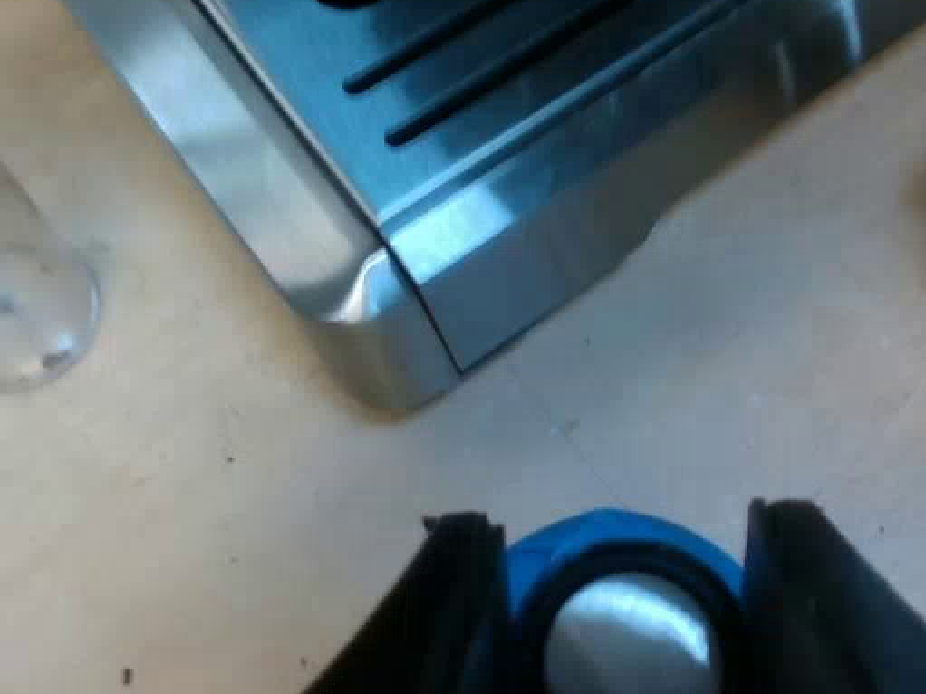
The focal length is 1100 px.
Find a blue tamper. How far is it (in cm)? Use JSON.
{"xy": [626, 647], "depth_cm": 10.7}
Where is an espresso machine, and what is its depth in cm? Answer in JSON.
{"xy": [508, 104], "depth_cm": 23.9}
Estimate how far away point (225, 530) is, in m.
0.263
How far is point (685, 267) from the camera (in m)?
0.290
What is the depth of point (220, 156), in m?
0.235
